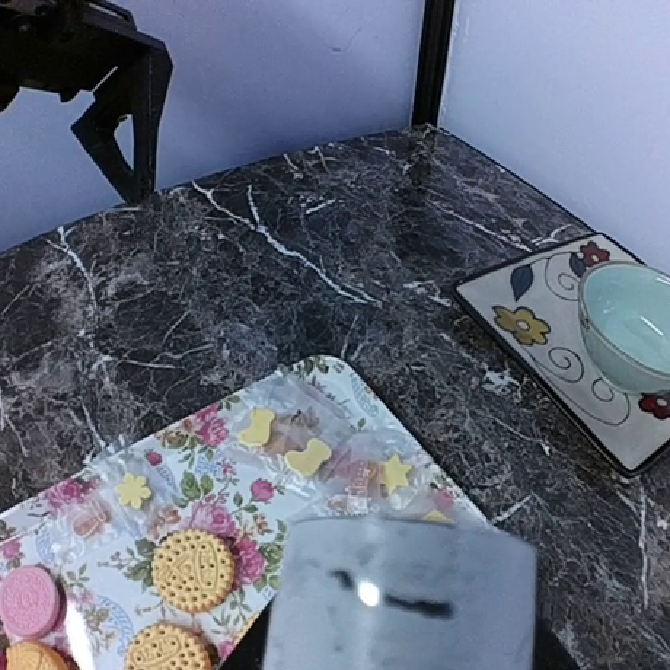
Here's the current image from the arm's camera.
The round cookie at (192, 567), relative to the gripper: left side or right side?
Left
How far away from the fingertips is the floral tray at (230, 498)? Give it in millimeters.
215 mm
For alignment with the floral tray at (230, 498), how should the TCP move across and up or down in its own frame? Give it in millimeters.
101 mm to the left / 113 mm down
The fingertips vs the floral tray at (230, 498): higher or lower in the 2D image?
Lower
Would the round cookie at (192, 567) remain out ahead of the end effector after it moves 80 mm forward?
Yes
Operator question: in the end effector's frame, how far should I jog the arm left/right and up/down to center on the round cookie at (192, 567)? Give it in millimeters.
111 mm to the left / 121 mm down
